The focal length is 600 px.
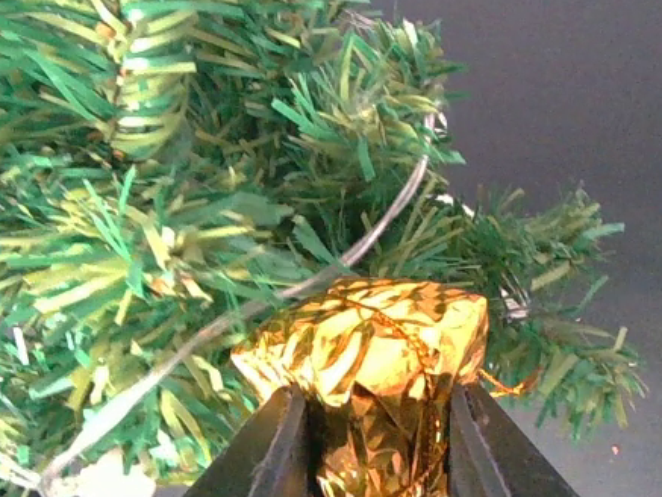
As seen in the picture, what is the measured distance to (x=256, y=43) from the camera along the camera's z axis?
14.6cm

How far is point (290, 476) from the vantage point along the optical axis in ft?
0.25

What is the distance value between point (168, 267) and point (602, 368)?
107 mm

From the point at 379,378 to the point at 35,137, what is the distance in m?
0.08

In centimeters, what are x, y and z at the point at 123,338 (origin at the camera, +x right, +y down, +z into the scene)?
(-3.5, 1.5, 10.4)

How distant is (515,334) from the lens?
0.487ft

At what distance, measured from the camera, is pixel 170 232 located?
88 mm

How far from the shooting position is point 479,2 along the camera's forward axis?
367 mm

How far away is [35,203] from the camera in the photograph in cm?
12.0

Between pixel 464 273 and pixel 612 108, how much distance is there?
0.715 ft

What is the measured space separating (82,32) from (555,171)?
266 mm

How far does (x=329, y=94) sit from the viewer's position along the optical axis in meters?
0.12

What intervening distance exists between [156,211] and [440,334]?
4.7 cm

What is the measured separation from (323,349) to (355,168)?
53mm

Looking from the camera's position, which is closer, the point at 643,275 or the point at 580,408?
the point at 580,408

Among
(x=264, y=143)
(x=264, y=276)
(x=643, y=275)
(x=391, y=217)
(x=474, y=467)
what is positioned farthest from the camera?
(x=643, y=275)

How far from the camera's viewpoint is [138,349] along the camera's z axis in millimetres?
103

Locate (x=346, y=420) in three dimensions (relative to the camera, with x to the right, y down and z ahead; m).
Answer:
(0.002, 0.024, 0.086)

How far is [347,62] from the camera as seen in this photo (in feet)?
0.41

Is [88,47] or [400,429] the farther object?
[88,47]

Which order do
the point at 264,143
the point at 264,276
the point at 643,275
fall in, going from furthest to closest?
1. the point at 643,275
2. the point at 264,143
3. the point at 264,276

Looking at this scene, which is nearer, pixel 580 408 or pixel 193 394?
pixel 193 394

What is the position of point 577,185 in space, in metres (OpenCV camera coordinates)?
(0.131, -0.033, 0.307)
